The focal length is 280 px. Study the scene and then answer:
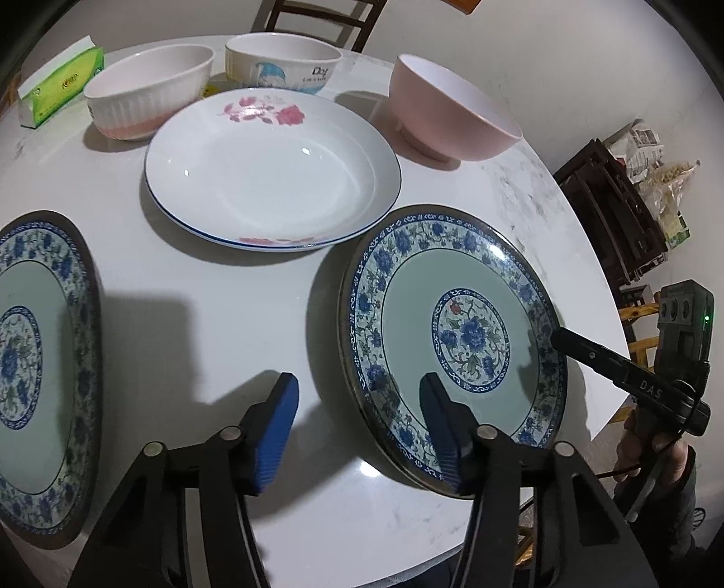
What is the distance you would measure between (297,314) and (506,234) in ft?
0.77

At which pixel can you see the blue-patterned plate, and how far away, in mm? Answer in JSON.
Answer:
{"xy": [452, 339], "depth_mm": 168}

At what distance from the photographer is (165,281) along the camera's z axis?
12.1cm

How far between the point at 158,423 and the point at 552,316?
285mm

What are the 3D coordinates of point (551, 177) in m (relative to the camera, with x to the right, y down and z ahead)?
(0.433, -0.295, 0.473)

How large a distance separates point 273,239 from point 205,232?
0.04m

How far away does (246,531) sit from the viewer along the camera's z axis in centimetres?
4.4

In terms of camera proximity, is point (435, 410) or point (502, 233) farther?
point (502, 233)

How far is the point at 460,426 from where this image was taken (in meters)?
0.08

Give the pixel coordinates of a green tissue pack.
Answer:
(59, 86)

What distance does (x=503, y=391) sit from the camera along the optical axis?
6.65 inches

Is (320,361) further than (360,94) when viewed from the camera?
No

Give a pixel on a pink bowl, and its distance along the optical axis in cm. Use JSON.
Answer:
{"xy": [452, 113], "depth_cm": 17.9}

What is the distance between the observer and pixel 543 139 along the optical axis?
1270 millimetres

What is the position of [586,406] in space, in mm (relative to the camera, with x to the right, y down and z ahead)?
(251, 110, 220)

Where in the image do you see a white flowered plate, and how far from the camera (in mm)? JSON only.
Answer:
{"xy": [271, 172], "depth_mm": 173}

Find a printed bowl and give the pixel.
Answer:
(281, 63)

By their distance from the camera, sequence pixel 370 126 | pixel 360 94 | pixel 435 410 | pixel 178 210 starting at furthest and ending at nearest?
pixel 360 94
pixel 370 126
pixel 178 210
pixel 435 410

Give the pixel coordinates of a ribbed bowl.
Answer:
[145, 94]

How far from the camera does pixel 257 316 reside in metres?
0.14

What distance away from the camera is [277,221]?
15.7 centimetres

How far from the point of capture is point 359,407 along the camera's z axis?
115 millimetres

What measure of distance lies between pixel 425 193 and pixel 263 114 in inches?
6.24
